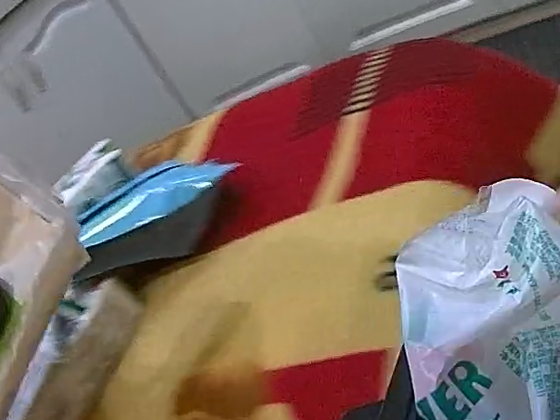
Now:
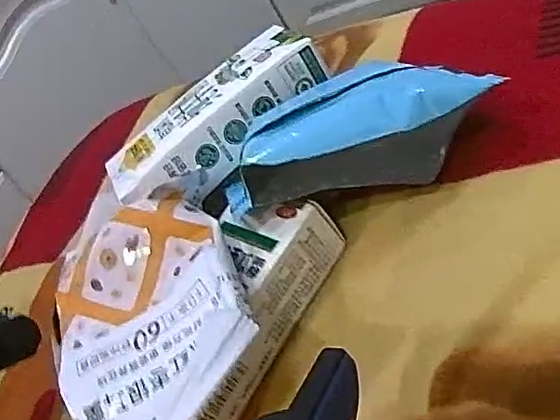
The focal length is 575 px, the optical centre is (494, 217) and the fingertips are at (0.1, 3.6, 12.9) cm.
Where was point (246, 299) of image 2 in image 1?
[65, 351]
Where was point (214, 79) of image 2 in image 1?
[57, 188]
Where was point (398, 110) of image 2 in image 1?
[155, 203]
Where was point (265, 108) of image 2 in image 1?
[90, 208]
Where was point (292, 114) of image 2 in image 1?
[97, 213]
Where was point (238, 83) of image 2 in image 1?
[70, 190]
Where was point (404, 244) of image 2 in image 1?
[173, 302]
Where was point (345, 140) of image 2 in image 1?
[122, 229]
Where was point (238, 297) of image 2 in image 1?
[59, 350]
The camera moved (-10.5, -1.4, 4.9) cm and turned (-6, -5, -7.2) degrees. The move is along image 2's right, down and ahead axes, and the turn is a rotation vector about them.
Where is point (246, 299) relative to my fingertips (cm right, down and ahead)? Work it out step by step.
Same point in image 1: (65, 351)
Lens distortion: too large to triangulate
Depth ≈ 17.5 cm
Right of the camera ≈ -8.1 cm
Down from the camera ≈ 2.7 cm
Offset = (right, down, depth) - fingertips = (-8.1, 2.7, 17.5) - (0.1, 3.6, 12.9) = (-8.2, -0.9, 4.6) cm
Would closing now pinch that exact spot? no
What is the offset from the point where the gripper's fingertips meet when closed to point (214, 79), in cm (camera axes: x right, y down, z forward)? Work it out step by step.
Same point in image 1: (57, 188)
Lens distortion: too large to triangulate
Depth ≈ 25.1 cm
Right of the camera ≈ -13.6 cm
Down from the camera ≈ -6.7 cm
Offset = (right, down, depth) - fingertips = (-13.6, -6.7, 25.1) - (0.1, 3.6, 12.9) = (-13.7, -10.3, 12.2) cm
Would closing now pinch that exact spot? no
